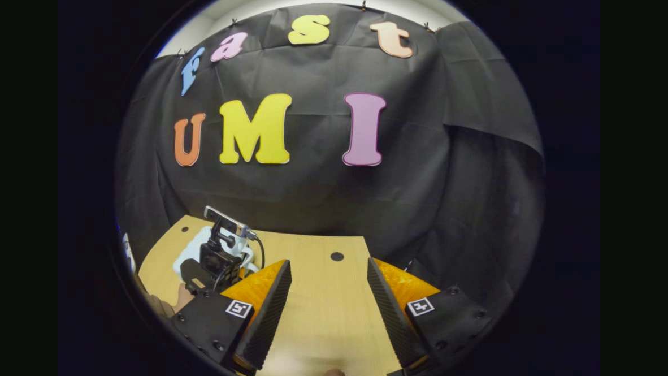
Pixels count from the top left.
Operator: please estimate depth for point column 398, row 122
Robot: Approx. 64.5 centimetres.
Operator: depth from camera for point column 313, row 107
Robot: Approx. 61.3 centimetres.
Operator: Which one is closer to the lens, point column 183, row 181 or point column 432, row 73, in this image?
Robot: Point column 432, row 73.
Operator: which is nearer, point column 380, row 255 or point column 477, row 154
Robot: Point column 477, row 154.
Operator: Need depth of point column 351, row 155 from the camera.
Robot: Approx. 65.6 centimetres.
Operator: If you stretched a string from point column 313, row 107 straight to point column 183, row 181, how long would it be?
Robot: Approx. 87.7 centimetres.
